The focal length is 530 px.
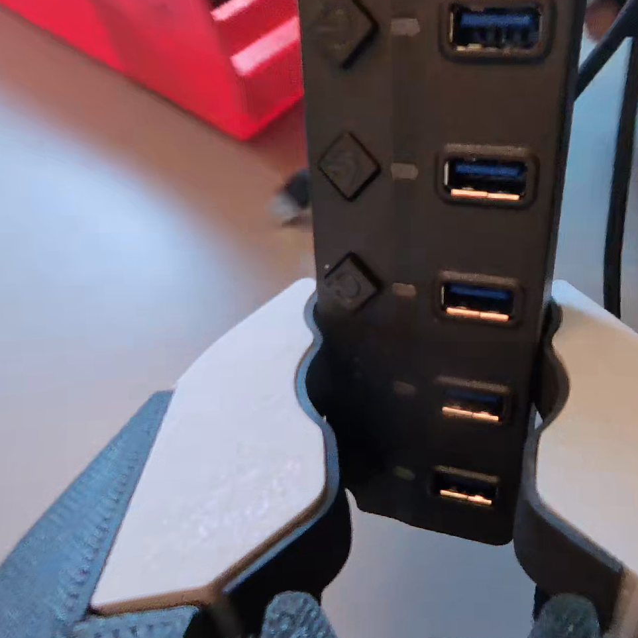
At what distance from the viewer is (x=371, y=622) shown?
18.6 centimetres

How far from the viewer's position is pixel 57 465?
0.226 meters

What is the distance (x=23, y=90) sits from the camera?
334 mm

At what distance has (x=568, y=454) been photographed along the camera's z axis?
0.239 ft

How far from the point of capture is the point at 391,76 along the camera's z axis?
0.085m

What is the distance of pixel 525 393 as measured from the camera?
9.5cm

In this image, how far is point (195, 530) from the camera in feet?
0.240

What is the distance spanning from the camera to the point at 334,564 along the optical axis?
0.077m

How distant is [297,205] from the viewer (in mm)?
281
